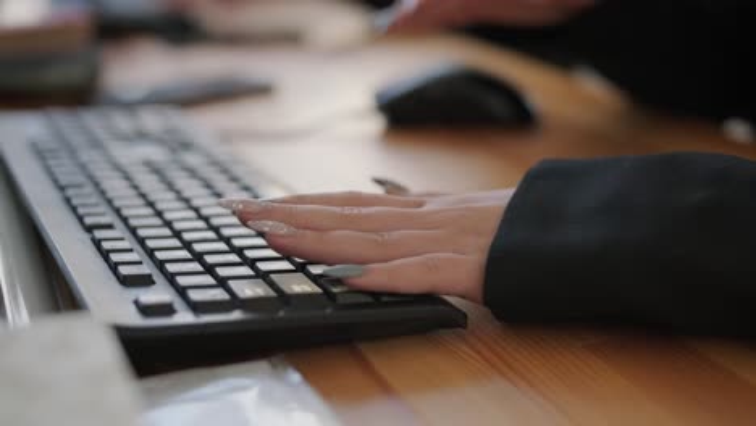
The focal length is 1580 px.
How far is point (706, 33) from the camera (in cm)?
108.6
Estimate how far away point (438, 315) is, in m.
0.68
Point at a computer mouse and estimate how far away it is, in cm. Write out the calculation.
Location: (454, 100)
Opposite edges: (377, 97), (530, 104)
Apparent size = sqrt((530 - 377)^2 + (104 - 97)^2) = 153 px
Real size: about 10.1 cm
Distance = focal length * real size / apparent size = 1580 * 10.1 / 153 = 104.3 cm
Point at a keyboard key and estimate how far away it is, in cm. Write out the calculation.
Location: (301, 291)
Opposite edges: (270, 276), (327, 305)
Apparent size = sqrt((327 - 270)^2 + (305 - 276)^2) = 64 px
Real size: about 2.7 cm
Distance = focal length * real size / apparent size = 1580 * 2.7 / 64 = 66.7 cm
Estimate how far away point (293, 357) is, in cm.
65.8
